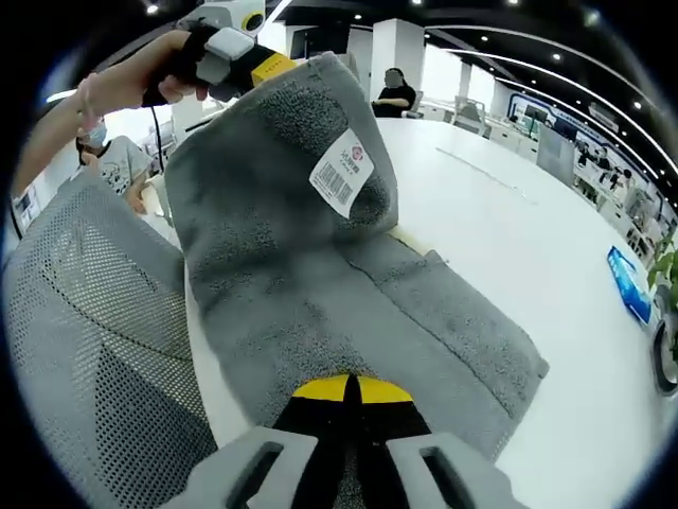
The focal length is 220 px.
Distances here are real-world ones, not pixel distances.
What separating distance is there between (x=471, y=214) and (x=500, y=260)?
8.8 centimetres

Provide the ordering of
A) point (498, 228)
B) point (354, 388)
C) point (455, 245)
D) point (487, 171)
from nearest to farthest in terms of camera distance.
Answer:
1. point (354, 388)
2. point (455, 245)
3. point (498, 228)
4. point (487, 171)

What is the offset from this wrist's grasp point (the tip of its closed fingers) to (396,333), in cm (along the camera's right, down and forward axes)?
(1.8, -1.8, 0.1)

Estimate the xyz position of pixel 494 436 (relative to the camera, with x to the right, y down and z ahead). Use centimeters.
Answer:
(8.5, 9.7, 8.2)

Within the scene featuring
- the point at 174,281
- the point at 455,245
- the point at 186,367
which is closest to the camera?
the point at 186,367

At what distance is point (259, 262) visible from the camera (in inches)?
6.21

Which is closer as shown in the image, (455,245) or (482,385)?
(482,385)

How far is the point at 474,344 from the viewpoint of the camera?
125 mm

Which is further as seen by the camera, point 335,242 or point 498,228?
point 498,228

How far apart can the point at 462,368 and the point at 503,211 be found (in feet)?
0.93

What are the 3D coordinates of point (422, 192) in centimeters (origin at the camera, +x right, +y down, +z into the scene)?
(10.4, -11.0, 29.1)

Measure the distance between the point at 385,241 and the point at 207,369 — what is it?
0.572 ft

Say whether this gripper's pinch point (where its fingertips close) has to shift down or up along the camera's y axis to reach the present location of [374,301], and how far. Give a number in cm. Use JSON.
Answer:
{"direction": "up", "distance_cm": 3.5}

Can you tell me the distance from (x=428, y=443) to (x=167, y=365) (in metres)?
0.17

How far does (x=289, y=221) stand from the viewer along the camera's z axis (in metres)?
0.16

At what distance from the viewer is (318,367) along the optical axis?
0.11m

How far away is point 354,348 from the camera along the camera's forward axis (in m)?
0.12

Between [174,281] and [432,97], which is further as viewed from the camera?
[432,97]

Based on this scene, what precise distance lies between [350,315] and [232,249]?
0.311 ft

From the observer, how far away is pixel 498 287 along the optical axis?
17.4 centimetres

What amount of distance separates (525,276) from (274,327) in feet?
0.80

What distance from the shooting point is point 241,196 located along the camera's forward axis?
0.439 ft

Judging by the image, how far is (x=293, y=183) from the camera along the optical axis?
0.14m

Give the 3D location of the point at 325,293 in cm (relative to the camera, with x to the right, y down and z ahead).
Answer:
(-1.5, 1.5, 14.6)

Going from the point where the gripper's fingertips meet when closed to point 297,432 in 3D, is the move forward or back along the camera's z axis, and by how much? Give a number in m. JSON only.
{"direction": "back", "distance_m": 0.069}

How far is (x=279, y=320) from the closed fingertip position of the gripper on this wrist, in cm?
5.9

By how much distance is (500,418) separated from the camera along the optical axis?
0.09 meters
